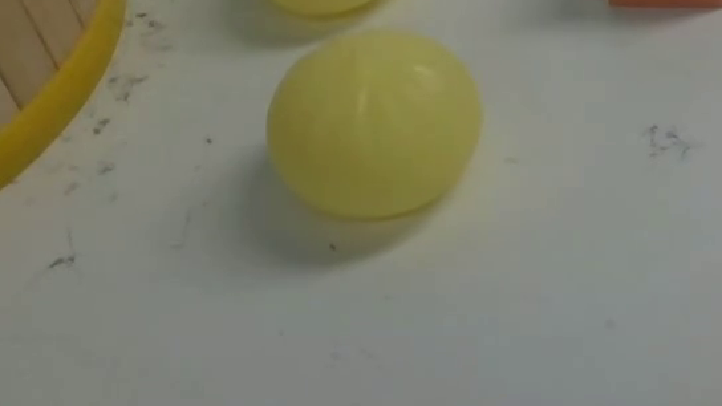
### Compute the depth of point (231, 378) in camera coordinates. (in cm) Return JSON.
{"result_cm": 28.3}

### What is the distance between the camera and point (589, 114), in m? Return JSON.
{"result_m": 0.313}

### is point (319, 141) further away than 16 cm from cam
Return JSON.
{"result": true}

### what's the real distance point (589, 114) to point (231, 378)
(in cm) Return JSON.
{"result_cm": 11.4}

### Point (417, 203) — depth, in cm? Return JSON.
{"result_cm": 29.5}

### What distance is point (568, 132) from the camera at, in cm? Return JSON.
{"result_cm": 31.0}

